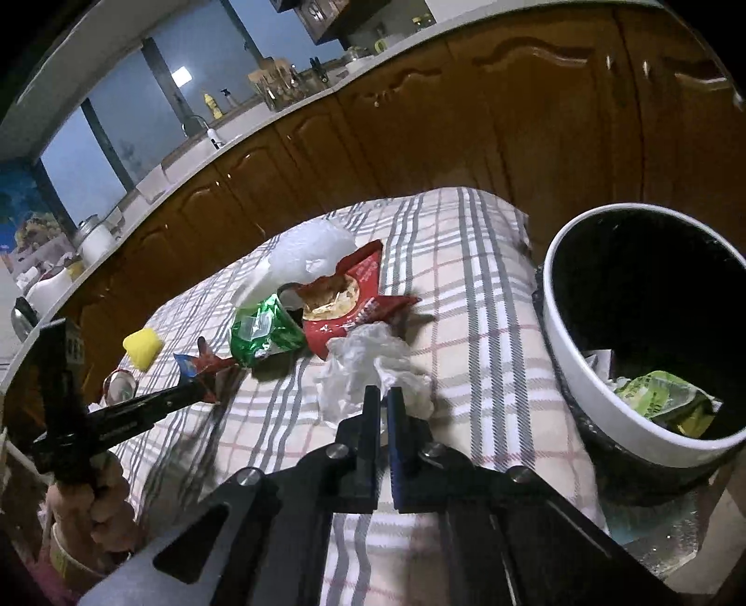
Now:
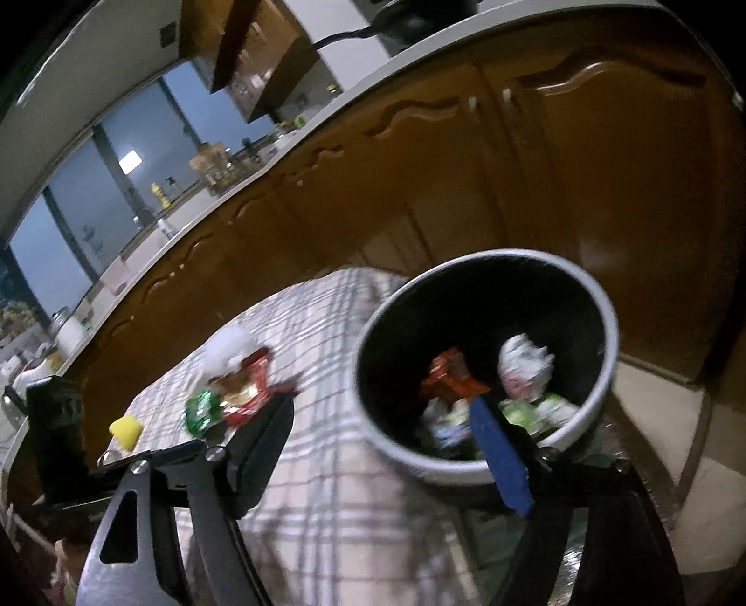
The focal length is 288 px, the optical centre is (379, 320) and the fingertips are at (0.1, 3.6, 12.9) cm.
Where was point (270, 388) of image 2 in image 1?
[386, 298]
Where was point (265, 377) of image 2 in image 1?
[375, 284]
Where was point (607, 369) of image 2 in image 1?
out of view
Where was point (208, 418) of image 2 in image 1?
[270, 342]
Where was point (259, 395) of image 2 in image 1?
[363, 305]
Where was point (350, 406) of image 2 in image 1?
[537, 352]
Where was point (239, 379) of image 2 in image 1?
[329, 287]
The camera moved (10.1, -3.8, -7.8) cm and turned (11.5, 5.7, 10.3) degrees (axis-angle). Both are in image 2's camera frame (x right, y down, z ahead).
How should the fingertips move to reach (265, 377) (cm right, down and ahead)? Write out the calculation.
Match in image 1: (375, 284)
Lens distortion: too large to triangulate
Estimated depth ≈ 26.7 cm
Right of the camera ≈ -11.4 cm
Down from the camera ≈ 5.7 cm
Offset = (right, down, depth) − fingertips = (-11.4, 5.7, 26.7) − (0.1, 3.6, 12.9) = (-11.5, 2.1, 13.8) cm
Between the fingers? no
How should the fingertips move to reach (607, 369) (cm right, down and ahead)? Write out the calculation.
Match in image 1: out of view, so can't triangulate
Estimated depth ≈ 12.1 cm
Right of the camera ≈ 12.6 cm
Down from the camera ≈ 2.7 cm
Offset = (right, down, depth) − fingertips = (12.6, 2.7, 12.1) − (0.1, 3.6, 12.9) = (12.5, -0.9, -0.8) cm
Between the fingers? no
